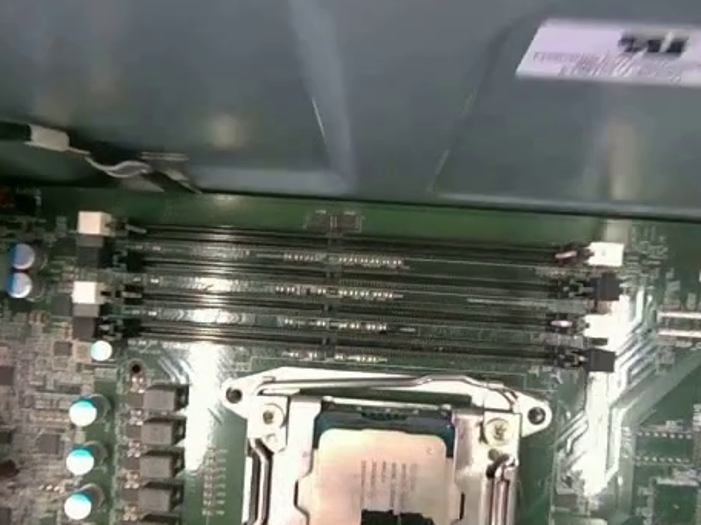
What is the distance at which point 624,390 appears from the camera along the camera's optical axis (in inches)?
7.36

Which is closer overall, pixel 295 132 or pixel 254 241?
pixel 295 132

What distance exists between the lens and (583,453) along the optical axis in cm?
18.6

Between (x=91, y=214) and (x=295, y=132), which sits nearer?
(x=295, y=132)

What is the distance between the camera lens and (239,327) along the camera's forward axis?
193mm

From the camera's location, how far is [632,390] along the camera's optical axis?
187mm

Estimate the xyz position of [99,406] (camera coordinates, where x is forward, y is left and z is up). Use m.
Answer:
(0.189, 0.079, -0.045)

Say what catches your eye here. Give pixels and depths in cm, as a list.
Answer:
- cpu [380, 487]: 18.0 cm
- pale sticker [652, 51]: 8.0 cm

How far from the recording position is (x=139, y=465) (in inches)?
7.50

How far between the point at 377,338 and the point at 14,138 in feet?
0.367

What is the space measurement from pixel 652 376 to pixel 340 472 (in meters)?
0.102

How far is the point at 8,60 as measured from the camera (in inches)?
4.22

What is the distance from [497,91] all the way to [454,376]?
0.354 feet

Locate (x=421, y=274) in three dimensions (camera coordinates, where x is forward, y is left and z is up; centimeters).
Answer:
(19.1, -2.2, -0.4)

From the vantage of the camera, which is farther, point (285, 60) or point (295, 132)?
point (295, 132)

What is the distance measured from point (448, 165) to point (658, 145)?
48 millimetres

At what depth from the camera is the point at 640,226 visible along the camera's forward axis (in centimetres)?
19.0

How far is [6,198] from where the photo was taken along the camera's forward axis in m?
0.188
